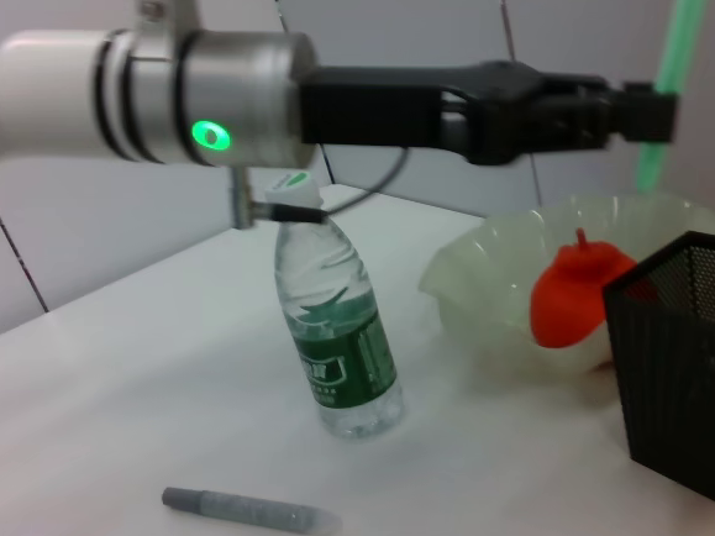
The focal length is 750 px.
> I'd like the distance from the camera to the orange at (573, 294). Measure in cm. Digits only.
49.3
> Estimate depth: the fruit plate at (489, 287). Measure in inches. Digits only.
23.6
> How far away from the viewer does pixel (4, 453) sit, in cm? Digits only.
61.0
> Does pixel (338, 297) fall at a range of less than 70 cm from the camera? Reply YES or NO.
YES
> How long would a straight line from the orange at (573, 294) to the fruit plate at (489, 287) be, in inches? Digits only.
4.4
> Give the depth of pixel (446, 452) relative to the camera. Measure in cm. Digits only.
46.3
